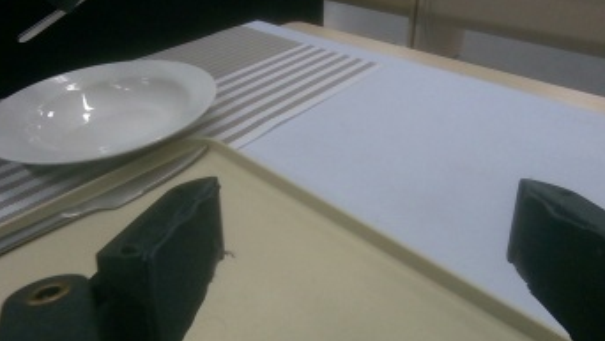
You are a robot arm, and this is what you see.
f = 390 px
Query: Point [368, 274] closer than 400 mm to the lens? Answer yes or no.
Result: Yes.
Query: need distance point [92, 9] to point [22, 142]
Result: 364 mm.
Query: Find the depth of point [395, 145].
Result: 368 mm.
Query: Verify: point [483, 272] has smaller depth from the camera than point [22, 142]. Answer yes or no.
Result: Yes.
